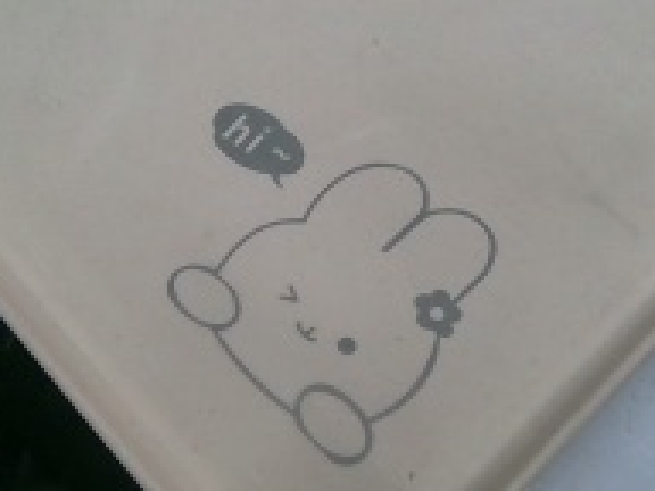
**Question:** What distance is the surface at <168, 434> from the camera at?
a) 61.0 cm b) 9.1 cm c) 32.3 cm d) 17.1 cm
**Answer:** d) 17.1 cm

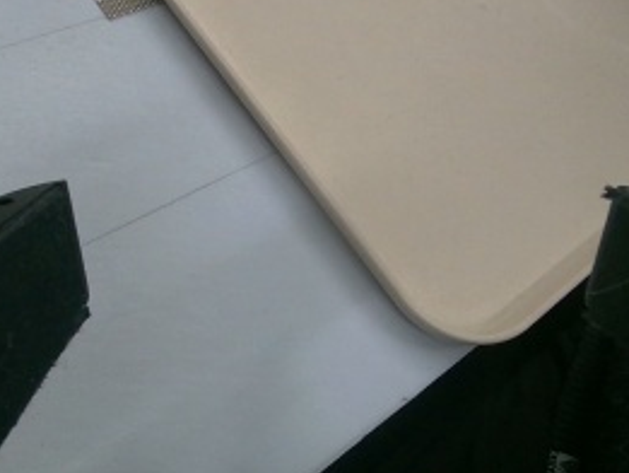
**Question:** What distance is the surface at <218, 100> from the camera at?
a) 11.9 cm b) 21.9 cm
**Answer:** b) 21.9 cm

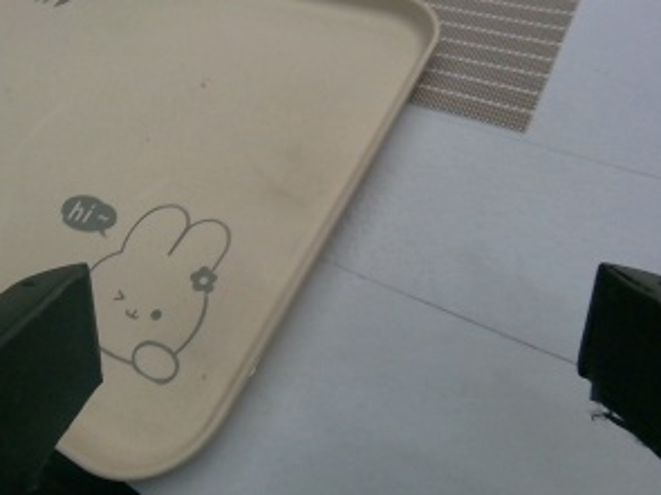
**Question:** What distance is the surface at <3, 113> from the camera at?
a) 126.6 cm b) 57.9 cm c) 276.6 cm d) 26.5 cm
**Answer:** d) 26.5 cm

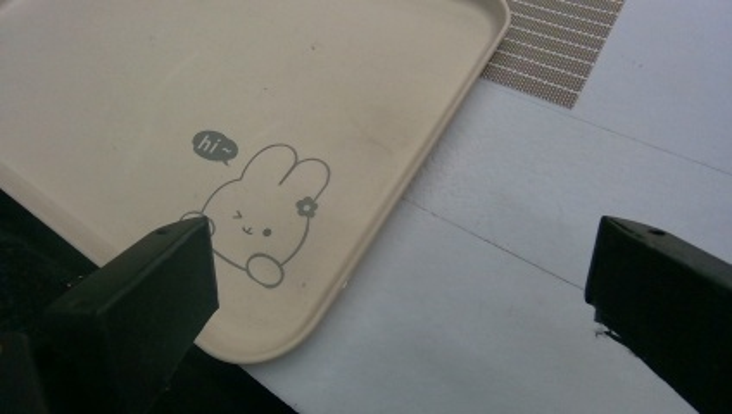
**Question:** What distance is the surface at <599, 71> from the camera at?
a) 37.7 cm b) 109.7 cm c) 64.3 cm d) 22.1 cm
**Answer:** d) 22.1 cm

